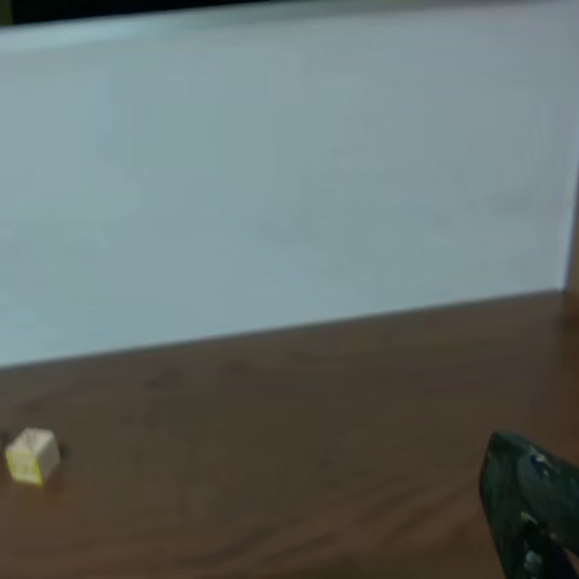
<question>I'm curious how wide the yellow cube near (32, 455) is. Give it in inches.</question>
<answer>1.7</answer>
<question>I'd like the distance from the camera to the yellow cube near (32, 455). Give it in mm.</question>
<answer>426</answer>
